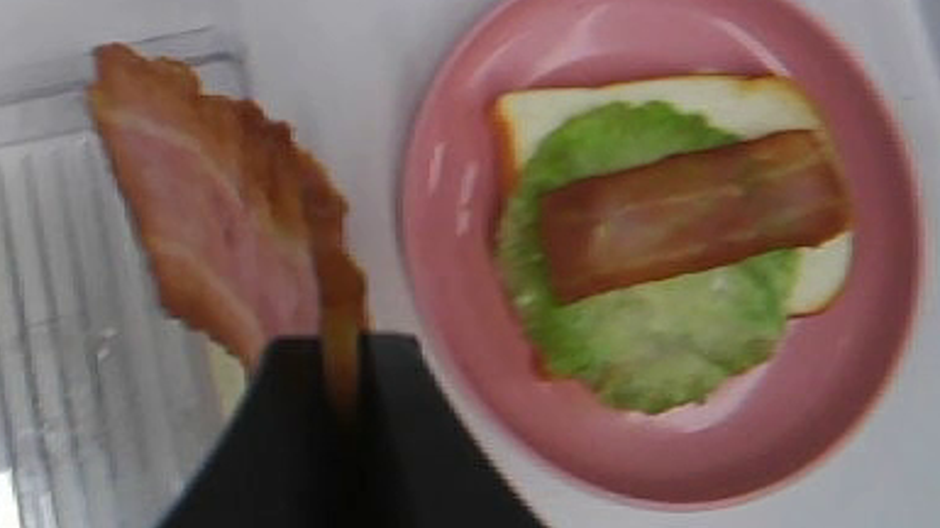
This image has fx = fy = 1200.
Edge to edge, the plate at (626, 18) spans 207 millimetres.
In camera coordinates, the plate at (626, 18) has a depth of 497 millimetres.
